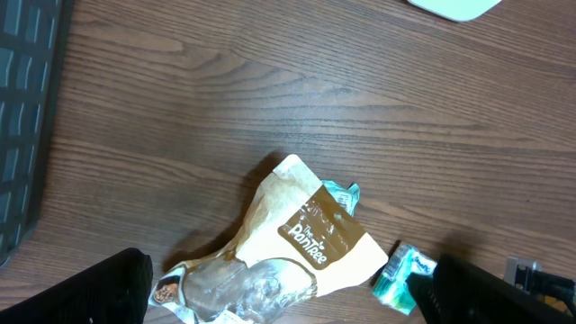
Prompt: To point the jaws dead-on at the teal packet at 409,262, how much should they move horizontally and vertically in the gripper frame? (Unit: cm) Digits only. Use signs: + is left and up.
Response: -14.6, -19.3

